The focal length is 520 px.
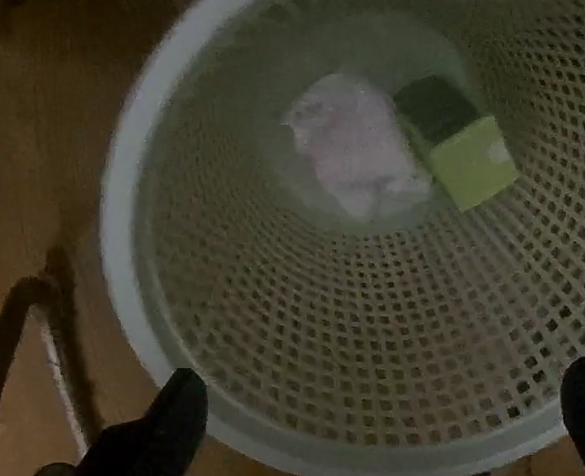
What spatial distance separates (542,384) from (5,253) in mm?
451

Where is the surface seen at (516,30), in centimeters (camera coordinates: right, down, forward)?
(11.4, -11.1, 23.9)

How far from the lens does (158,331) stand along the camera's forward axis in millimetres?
190

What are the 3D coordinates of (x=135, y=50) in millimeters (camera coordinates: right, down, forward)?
(-123, -139, 362)

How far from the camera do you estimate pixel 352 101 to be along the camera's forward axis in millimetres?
372

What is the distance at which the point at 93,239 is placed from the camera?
17.01 inches

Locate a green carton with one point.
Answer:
(472, 171)

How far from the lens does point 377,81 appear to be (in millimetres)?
365

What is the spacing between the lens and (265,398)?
0.234m

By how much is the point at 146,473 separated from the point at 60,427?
21.23 inches

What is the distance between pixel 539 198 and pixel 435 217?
3.97 inches

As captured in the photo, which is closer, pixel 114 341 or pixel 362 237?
pixel 362 237

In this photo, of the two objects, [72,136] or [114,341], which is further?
[114,341]

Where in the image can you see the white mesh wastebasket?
(409, 192)

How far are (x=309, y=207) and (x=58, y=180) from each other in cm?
21.5

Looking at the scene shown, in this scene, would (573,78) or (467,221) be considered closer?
(573,78)

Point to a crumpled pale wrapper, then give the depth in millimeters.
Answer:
(358,146), 390 millimeters

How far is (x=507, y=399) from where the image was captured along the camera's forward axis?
24.9cm

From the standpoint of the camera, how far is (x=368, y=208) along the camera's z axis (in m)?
0.410

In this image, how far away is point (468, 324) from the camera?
29.9cm
